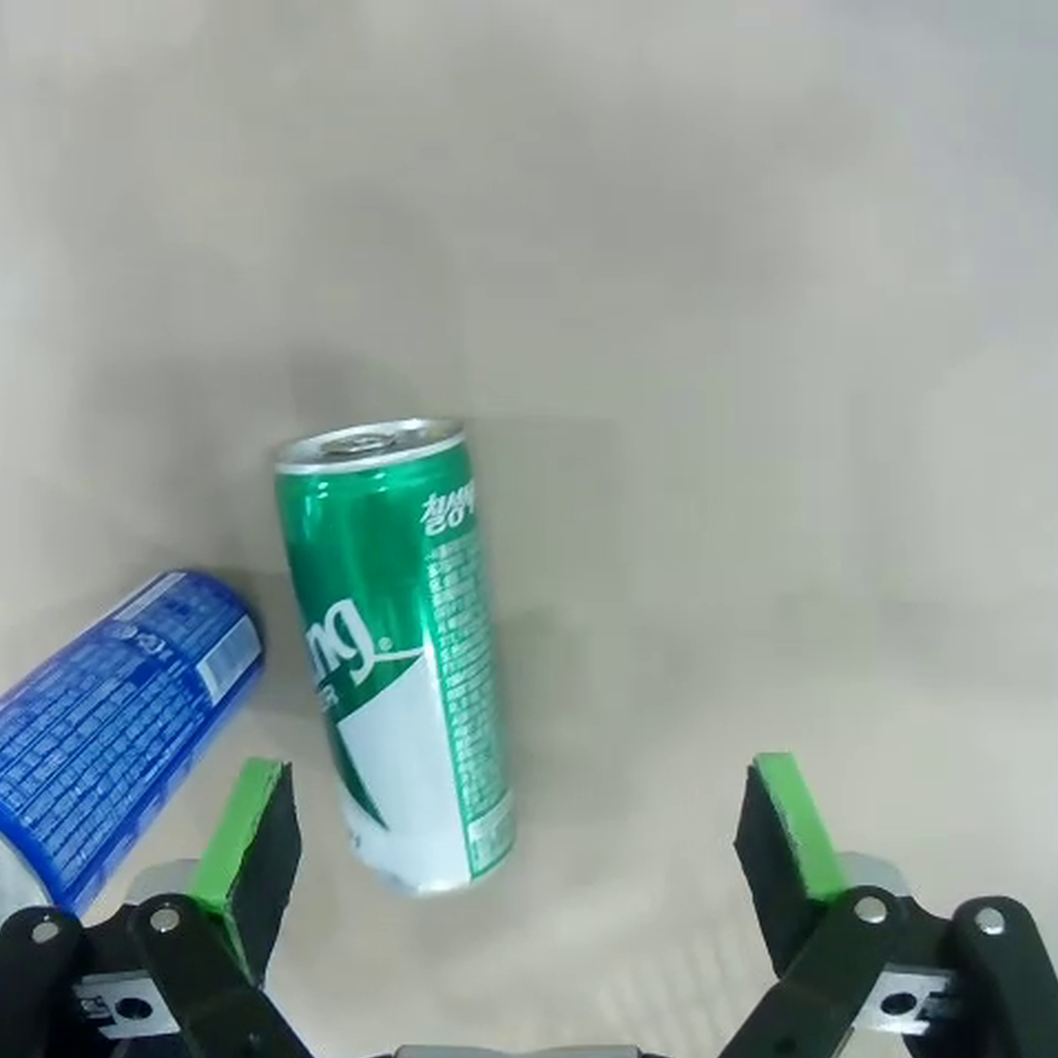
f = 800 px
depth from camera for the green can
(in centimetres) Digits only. 18.8
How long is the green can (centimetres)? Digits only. 13.7
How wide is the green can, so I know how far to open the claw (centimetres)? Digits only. 4.8
